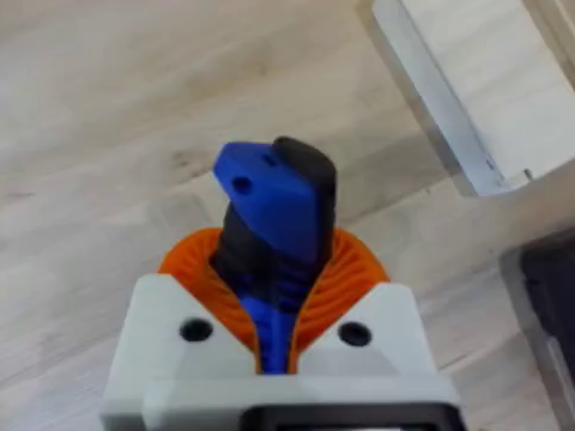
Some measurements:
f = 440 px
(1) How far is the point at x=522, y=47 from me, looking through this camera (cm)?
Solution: Around 33.8 cm
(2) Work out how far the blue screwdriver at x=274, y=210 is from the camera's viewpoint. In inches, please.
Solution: Around 5.4 in
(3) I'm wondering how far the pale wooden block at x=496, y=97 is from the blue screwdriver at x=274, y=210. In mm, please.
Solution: Around 271 mm
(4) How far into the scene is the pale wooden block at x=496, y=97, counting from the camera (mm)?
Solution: Around 337 mm
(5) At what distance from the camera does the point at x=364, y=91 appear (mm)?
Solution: Around 381 mm
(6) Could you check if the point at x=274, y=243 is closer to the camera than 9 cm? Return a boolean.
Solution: False
